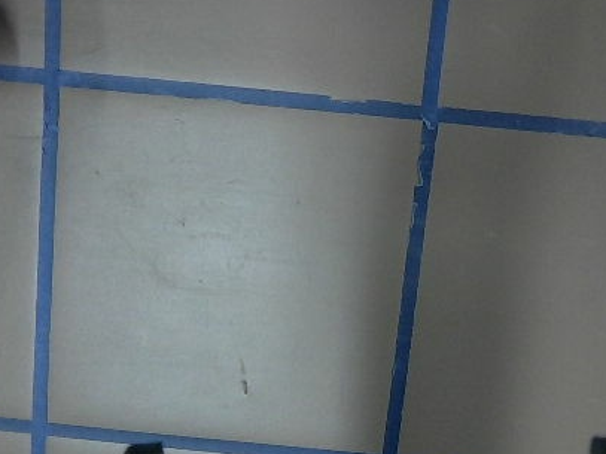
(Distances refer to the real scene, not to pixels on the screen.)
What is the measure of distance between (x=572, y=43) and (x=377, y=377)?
248 mm

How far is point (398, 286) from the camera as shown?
0.454m

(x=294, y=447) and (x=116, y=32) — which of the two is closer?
(x=116, y=32)

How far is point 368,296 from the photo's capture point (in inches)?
17.96

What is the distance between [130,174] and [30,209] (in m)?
0.070

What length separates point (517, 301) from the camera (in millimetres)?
453

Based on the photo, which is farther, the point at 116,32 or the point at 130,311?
the point at 130,311

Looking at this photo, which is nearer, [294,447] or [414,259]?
[414,259]

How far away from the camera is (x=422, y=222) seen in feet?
1.460

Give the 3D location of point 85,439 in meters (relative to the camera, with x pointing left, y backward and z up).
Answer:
(0.150, -0.484, -0.147)

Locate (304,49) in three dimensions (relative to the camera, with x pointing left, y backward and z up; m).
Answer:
(-0.001, -0.427, 0.110)

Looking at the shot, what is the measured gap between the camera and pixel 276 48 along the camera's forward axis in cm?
42.7

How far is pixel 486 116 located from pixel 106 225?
25.4cm

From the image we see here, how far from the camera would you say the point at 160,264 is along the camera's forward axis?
458 millimetres

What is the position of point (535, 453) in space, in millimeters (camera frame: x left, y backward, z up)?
(-159, -473, -155)

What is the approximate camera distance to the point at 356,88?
0.430 m

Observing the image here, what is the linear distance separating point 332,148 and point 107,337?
0.197 meters

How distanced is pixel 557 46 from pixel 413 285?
0.574 feet

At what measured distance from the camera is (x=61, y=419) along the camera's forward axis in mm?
482

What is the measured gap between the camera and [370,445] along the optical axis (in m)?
0.477

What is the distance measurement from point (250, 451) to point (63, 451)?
0.130 m
